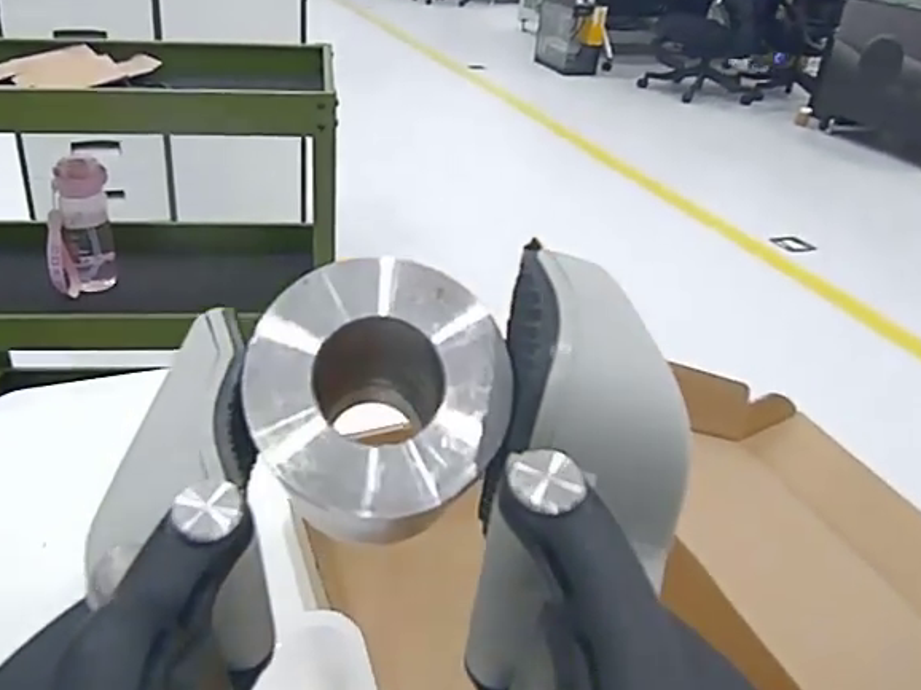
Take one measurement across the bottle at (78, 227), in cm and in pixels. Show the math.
Actual size ≈ 21.5 cm
Edge pixels: (72, 155), (85, 293)
Size in the image = √((85 - 72)² + (293 - 155)²) = 139 px
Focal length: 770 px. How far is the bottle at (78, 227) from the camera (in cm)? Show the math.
Depth = focal length × actual size / size in the image = 770 × 21.5 / 139 = 119.1 cm
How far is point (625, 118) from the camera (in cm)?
361.7
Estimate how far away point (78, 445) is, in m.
0.625
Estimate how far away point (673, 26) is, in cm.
429.1
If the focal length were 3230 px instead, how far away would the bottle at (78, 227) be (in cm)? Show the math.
Depth = focal length × actual size / size in the image = 3230 × 21.5 / 139 = 499.6 cm
